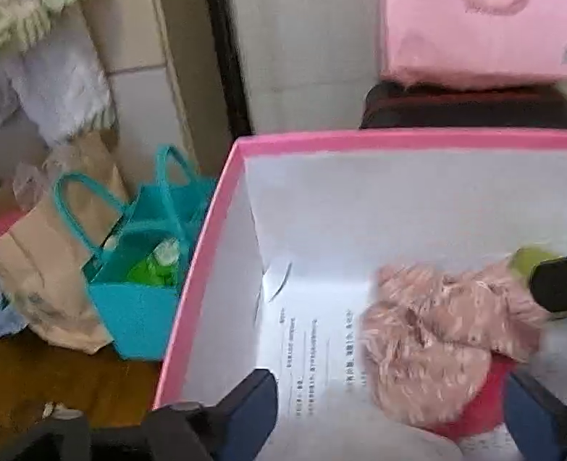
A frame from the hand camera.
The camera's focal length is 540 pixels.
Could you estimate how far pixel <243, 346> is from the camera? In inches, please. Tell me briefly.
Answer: Looks like 10.7 inches.
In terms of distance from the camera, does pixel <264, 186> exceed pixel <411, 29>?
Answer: No.
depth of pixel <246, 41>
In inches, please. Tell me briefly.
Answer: 34.9 inches or so.
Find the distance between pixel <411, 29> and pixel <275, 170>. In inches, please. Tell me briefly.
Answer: Somewhere around 21.2 inches.
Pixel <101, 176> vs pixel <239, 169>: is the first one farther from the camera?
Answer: Yes.
